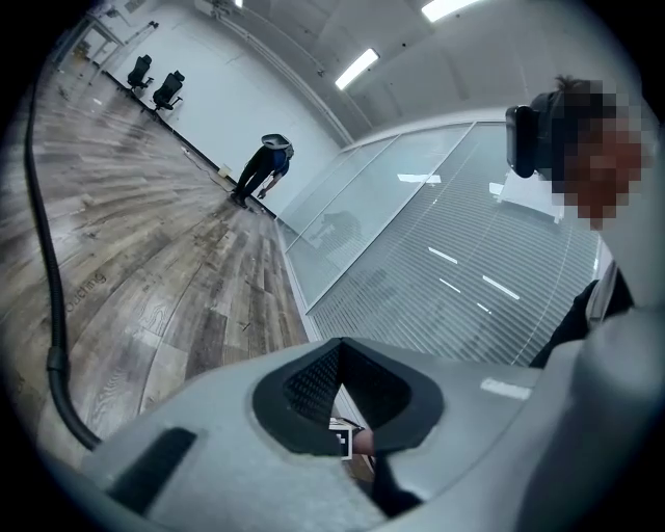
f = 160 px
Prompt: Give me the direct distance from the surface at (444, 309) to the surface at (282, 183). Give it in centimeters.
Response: Around 408.0cm.

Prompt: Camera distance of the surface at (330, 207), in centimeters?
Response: Around 181.5cm.

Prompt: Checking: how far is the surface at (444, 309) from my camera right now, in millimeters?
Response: Around 565mm.

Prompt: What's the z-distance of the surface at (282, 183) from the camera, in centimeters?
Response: Around 349.5cm.

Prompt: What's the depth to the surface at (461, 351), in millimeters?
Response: Around 442mm.

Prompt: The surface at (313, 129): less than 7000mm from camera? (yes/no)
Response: Yes.

